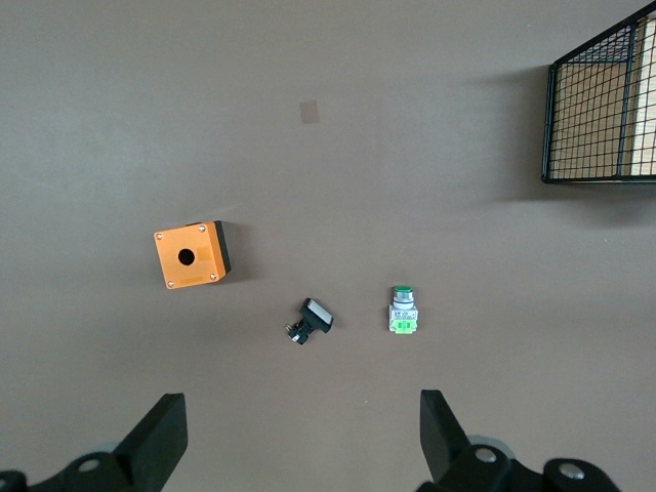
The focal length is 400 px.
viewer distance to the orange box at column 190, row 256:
51 cm
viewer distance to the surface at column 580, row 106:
52 cm
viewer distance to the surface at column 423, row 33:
52 cm
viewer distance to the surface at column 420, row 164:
55 cm
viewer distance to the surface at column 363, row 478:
63 cm
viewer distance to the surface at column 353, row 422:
61 cm
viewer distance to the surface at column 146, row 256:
58 cm
